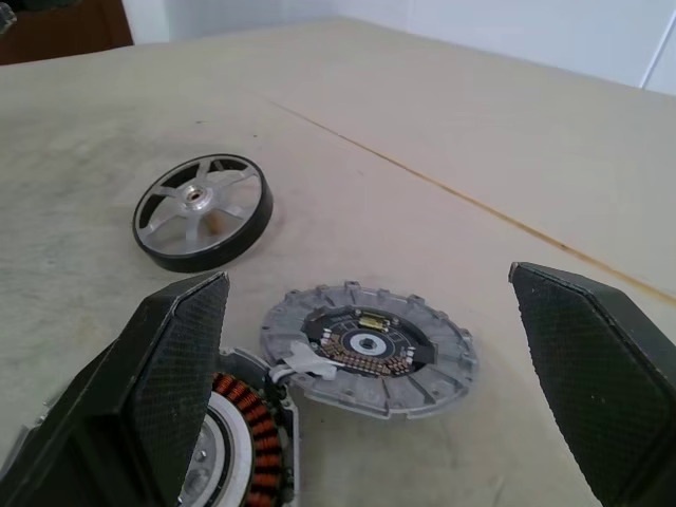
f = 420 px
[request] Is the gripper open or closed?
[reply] It's open.
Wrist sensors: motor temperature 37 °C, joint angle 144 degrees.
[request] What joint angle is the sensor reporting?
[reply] 144 degrees
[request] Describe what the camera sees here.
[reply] Parts of a disassembled motor lie on a pale, worn surface, with two black gripper fingers in the foreground. There is a spoked metal ring with a dark rim, a grey translucent disc holding a round circuit board, and a part with copper coils that is partly hidden by the left finger. A white wall and a bit of brown are visible in the background.
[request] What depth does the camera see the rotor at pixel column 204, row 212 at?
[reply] It's 24.9 centimetres away.
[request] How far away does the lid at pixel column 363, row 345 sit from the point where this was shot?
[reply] 16.6 centimetres.
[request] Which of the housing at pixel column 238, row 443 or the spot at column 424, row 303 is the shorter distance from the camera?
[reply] The housing at pixel column 238, row 443 is closer.
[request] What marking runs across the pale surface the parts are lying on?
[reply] A thin yellowish-brown line runs diagonally across it.
